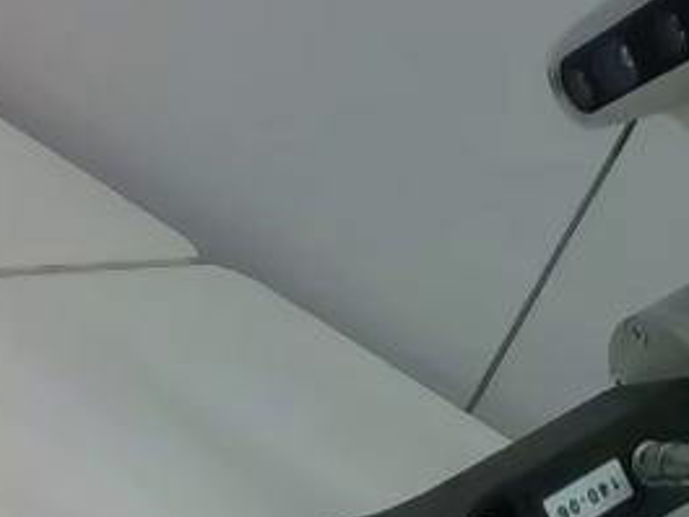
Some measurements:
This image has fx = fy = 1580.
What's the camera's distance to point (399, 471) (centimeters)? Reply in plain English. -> Point (399, 471) sits 70.9 cm from the camera.
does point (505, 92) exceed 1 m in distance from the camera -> no
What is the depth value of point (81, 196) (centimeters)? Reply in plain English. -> The depth of point (81, 196) is 87.9 cm.
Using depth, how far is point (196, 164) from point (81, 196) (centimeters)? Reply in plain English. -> The segment joining point (196, 164) and point (81, 196) has a length of 8.2 cm.
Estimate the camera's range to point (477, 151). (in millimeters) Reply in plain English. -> The distance from the camera to point (477, 151) is 876 mm.
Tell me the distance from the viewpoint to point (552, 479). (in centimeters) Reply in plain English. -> Point (552, 479) appears at a camera distance of 38.7 cm.
